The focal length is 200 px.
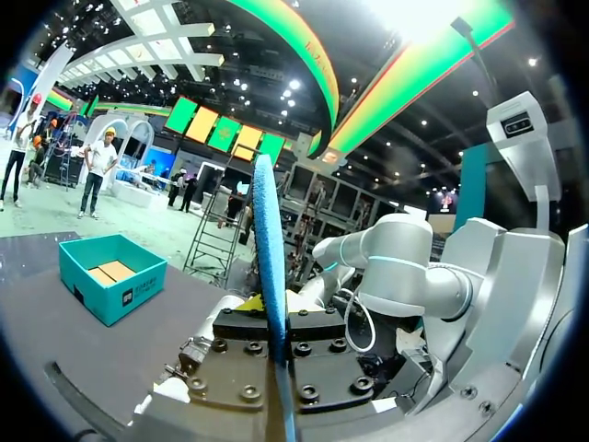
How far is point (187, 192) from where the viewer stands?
608.9cm

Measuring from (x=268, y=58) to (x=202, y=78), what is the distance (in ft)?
7.72

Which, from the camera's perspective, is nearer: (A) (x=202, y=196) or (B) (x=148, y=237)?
(B) (x=148, y=237)

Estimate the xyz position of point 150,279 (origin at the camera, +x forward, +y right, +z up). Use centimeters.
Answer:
(54.5, -48.9, -21.0)

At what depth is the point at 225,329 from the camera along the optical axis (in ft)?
0.24

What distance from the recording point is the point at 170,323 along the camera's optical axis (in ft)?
1.64

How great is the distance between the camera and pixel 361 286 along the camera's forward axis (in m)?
0.32

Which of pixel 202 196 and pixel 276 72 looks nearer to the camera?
pixel 276 72

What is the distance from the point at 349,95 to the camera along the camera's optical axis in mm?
4312

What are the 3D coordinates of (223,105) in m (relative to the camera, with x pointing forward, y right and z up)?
(6.012, -2.385, 4.240)

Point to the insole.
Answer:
[269,250]

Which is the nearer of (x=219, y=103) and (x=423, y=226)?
(x=423, y=226)

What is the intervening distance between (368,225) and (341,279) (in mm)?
1954

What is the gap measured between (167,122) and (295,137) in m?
5.04

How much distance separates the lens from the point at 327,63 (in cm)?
339.3

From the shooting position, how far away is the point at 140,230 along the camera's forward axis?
3069mm

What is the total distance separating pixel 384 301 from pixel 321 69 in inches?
189.95

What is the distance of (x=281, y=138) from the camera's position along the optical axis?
6699 mm
